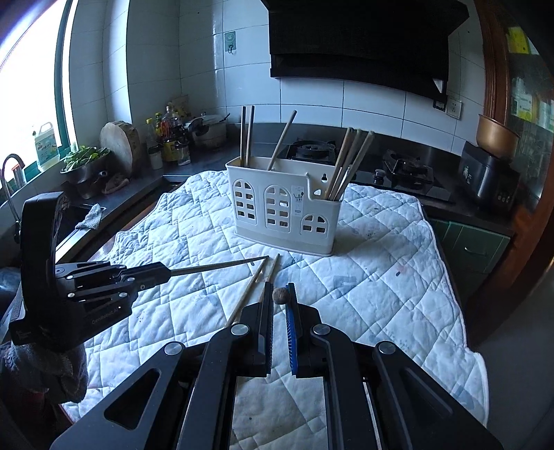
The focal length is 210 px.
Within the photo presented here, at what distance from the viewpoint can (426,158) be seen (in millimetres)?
881

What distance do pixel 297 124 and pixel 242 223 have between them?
2.843 ft

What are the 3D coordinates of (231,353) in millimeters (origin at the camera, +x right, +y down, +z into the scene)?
(-16, 42, 66)

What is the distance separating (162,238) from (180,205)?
0.476 feet

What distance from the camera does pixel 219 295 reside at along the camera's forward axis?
0.999 feet

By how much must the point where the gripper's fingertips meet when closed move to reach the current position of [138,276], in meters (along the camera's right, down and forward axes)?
(-0.133, 0.003, 0.042)

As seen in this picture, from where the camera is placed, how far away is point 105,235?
56.7 centimetres

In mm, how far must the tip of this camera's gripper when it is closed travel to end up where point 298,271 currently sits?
217

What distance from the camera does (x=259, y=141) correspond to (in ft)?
3.69

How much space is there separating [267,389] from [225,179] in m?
0.60

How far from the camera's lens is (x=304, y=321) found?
90 millimetres

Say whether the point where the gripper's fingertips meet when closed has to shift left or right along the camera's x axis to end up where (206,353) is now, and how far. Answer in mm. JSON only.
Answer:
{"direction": "left", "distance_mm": 26}

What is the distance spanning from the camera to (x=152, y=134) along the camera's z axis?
0.88 meters

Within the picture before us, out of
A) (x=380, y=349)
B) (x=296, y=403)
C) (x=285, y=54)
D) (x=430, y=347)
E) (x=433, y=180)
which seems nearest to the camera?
(x=380, y=349)

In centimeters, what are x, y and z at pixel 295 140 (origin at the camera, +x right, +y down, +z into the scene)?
(10.3, -51.5, 107.4)

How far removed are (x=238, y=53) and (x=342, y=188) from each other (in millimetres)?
1134

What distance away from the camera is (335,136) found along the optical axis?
1.00 m

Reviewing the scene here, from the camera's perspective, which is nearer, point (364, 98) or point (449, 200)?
point (449, 200)

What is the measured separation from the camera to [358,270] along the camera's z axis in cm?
33.6

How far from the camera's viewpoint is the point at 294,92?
0.93 metres

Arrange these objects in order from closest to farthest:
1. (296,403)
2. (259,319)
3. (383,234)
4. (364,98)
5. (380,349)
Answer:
(380,349) → (259,319) → (296,403) → (383,234) → (364,98)

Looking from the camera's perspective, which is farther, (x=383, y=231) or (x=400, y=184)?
(x=400, y=184)

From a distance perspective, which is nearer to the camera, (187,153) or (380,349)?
(380,349)

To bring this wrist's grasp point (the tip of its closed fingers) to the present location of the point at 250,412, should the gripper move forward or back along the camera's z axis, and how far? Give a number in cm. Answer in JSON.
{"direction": "forward", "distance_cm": 4.1}

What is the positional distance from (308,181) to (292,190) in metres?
0.03

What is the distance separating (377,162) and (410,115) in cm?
36.0

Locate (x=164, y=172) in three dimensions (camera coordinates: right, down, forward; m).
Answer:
(-0.497, -0.282, 0.833)
